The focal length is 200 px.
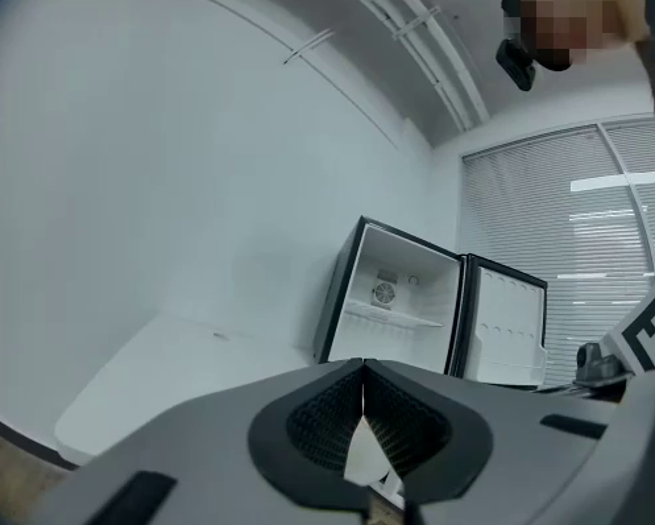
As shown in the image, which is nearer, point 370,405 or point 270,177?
point 370,405

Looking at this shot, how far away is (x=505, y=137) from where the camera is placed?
3.194ft

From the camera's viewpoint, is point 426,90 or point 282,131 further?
point 426,90

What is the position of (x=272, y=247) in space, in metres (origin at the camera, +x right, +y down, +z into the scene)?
(-0.218, -0.059, 0.783)

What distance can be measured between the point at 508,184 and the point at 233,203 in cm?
158.4

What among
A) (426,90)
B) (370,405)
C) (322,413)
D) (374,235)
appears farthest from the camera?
(426,90)

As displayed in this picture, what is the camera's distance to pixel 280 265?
0.794 meters

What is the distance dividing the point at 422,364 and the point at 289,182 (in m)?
0.908

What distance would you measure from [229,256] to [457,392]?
760mm

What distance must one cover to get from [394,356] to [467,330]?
1.044 ft

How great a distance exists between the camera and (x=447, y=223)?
1207 millimetres

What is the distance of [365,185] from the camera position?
3.484ft

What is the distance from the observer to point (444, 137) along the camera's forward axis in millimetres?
1465

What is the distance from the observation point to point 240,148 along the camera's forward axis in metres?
0.730

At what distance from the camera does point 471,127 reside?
125.3 centimetres

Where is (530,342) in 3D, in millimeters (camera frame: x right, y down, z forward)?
(724, 301, 471)

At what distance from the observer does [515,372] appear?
1.370ft

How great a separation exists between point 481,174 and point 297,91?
1.348 metres

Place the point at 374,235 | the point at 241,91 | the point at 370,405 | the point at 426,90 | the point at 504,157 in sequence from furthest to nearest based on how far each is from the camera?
the point at 426,90
the point at 504,157
the point at 241,91
the point at 374,235
the point at 370,405

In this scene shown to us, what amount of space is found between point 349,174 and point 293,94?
1.723ft

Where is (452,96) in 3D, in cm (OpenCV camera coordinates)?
(94.8, -135.1, 111.6)

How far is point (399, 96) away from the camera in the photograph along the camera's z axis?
1.381 m

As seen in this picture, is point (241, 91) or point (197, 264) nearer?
point (197, 264)
